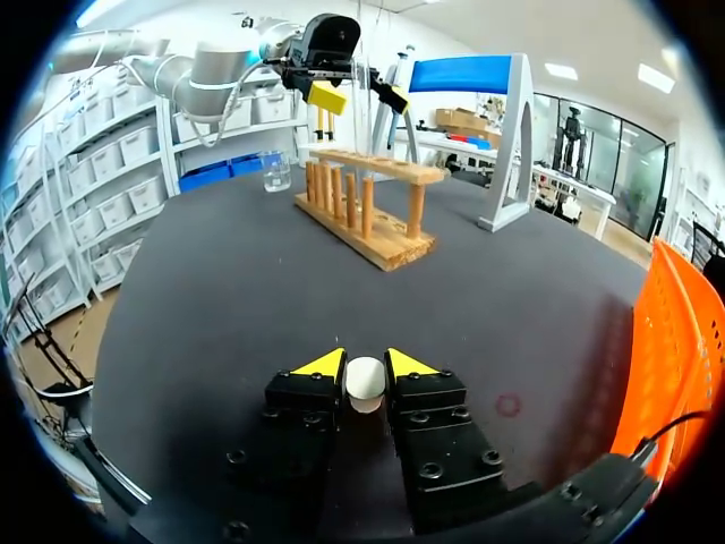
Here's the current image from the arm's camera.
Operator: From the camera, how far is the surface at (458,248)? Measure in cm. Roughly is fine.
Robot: 25 cm
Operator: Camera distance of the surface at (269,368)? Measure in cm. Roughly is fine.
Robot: 13 cm
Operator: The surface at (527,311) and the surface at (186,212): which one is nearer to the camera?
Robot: the surface at (527,311)
